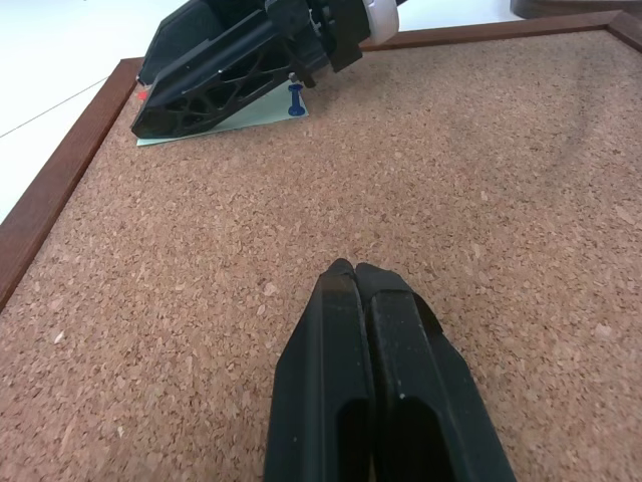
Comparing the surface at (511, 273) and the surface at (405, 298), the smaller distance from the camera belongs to the surface at (405, 298).
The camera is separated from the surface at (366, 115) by 168 mm.
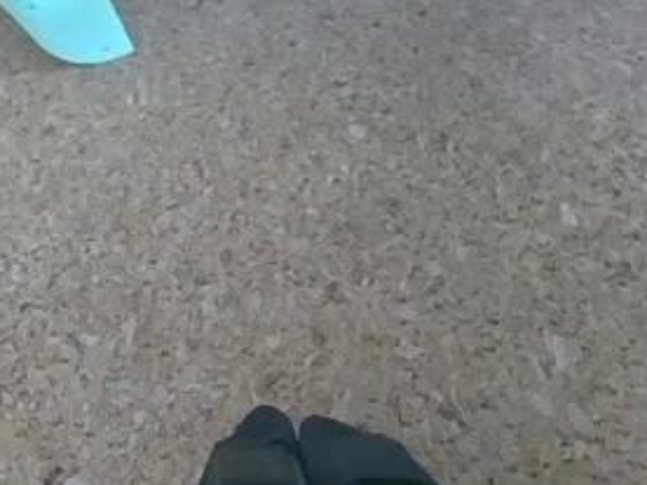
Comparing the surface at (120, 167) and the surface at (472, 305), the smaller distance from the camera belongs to the surface at (472, 305).
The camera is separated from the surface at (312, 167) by 143 mm.
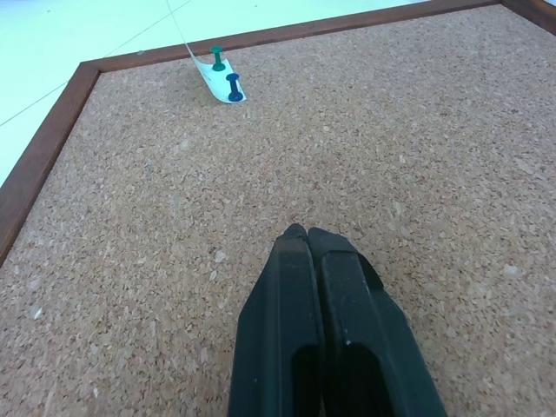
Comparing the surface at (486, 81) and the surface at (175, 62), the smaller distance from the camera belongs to the surface at (486, 81).
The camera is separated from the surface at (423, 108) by 147 mm.
